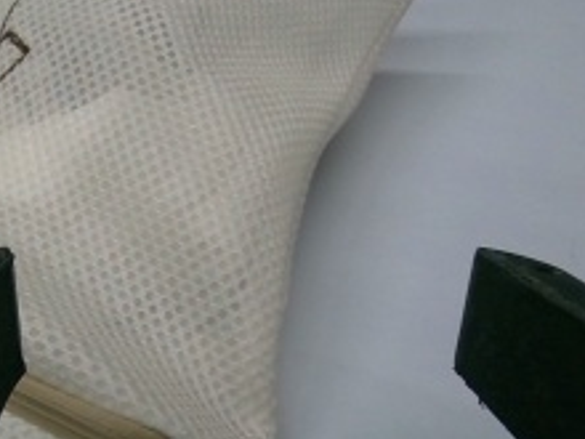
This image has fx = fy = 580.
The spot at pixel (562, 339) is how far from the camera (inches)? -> approx. 3.1 in
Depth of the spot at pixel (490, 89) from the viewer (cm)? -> approx. 32.6 cm
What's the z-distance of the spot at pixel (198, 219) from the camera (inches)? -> approx. 7.2 in
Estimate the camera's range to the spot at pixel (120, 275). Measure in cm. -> approx. 17.0 cm
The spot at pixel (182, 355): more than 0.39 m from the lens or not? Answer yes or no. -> no
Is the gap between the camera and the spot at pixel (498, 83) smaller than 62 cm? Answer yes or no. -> yes
